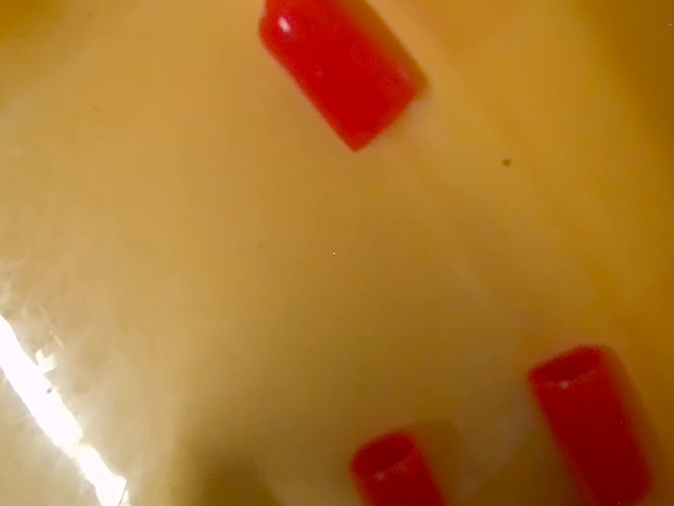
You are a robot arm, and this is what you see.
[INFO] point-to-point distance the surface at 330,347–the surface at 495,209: 0.034 meters
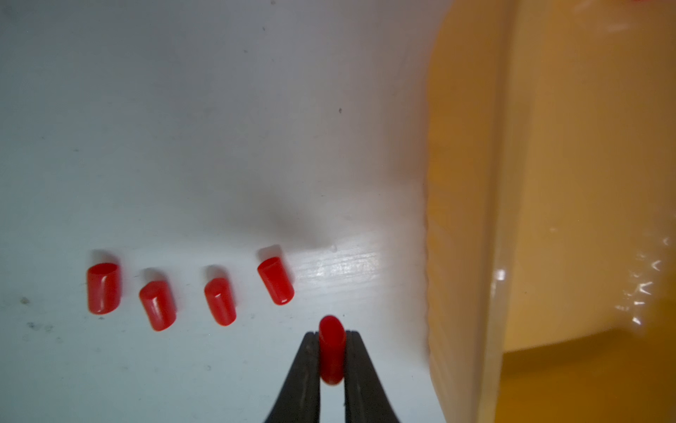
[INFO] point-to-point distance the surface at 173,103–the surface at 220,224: 0.052 meters
